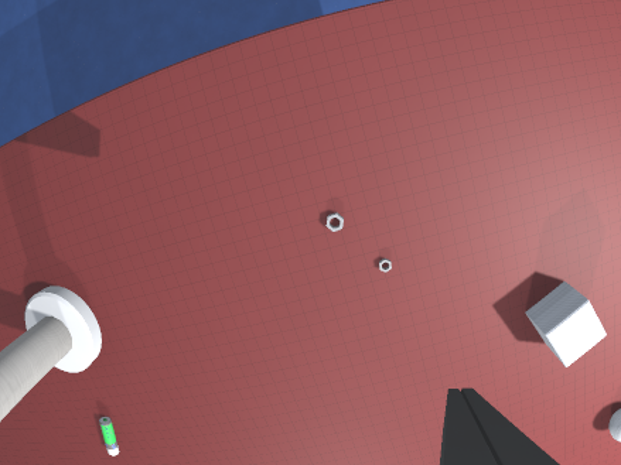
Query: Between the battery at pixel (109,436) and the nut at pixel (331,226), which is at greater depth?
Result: The battery.
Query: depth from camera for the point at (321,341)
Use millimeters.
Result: 370 millimetres.
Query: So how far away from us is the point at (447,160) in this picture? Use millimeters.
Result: 321 millimetres.
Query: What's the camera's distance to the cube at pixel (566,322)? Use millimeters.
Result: 300 millimetres.
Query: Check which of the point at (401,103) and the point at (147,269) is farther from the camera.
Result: The point at (147,269).
